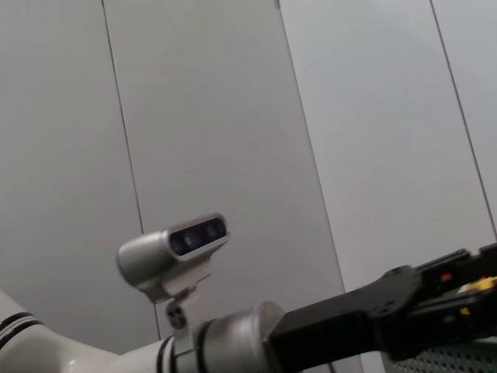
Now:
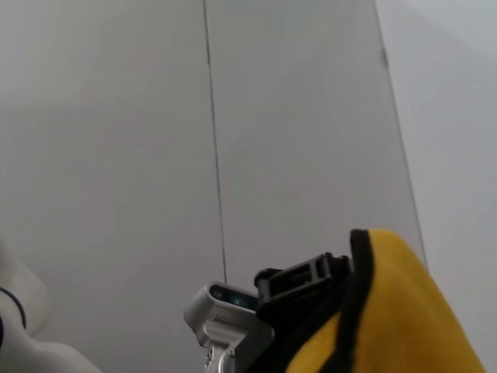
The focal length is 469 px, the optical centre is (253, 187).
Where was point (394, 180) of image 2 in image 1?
[289, 119]
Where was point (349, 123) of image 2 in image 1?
[246, 65]
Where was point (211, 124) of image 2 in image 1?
[111, 70]
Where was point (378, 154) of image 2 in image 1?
[274, 94]
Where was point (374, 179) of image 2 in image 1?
[272, 119]
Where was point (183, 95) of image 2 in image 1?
[78, 40]
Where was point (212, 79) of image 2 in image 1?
[107, 23]
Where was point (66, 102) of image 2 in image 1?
out of view
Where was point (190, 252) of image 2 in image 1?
[102, 197]
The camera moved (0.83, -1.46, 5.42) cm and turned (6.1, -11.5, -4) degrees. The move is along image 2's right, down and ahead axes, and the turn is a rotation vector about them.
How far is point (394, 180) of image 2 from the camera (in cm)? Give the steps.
In image 1: (289, 119)
Lens distortion: small
With the camera's turn undone = (289, 119) rotated by (-6.1, 11.5, 4) degrees = (389, 174)
Shift in y = 174 - 180 = -6 px, too small to triangulate
Depth: about 94.8 cm
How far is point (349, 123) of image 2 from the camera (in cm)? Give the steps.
In image 1: (246, 65)
Lens distortion: small
With the camera's turn undone = (246, 65) rotated by (-6.1, 11.5, 4) degrees = (347, 119)
Shift in y = 119 - 123 = -4 px, too small to triangulate
Depth: about 94.4 cm
